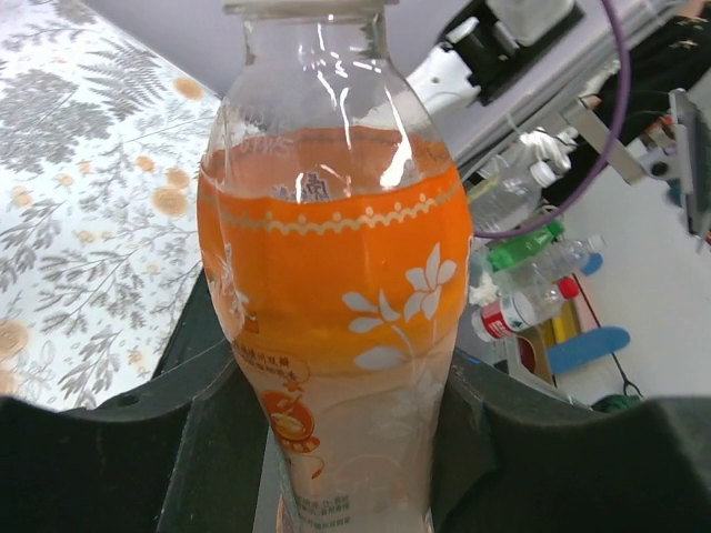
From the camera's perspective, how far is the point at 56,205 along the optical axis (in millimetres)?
418

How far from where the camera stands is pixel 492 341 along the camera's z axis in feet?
2.556

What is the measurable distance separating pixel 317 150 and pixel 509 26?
423 millimetres

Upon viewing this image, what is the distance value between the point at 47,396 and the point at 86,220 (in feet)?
0.579

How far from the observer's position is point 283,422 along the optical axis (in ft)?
0.285

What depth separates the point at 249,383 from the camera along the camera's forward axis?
97 mm

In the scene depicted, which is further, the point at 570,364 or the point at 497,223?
the point at 570,364

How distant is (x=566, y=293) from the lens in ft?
2.192

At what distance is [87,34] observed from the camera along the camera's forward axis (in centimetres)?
55.4

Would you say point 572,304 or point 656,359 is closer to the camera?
point 656,359

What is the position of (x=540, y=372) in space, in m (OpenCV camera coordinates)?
(0.636, 0.335, 1.422)

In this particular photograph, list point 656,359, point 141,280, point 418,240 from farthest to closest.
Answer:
1. point 656,359
2. point 141,280
3. point 418,240

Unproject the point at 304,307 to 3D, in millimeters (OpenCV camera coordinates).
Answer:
(-7, 6, 70)

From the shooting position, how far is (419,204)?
70 mm

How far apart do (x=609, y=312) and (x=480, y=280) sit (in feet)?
5.682

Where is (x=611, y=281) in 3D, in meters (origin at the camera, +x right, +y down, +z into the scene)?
(1.388, 0.058, 2.264)

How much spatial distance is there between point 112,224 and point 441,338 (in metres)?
0.450

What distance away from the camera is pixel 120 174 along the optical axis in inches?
18.91

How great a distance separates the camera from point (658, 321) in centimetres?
199.2

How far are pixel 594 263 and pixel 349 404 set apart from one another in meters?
2.684

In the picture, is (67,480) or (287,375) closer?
(67,480)

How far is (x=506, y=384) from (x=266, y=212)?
0.183 ft

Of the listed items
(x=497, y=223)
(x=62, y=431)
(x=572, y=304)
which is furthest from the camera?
(x=572, y=304)
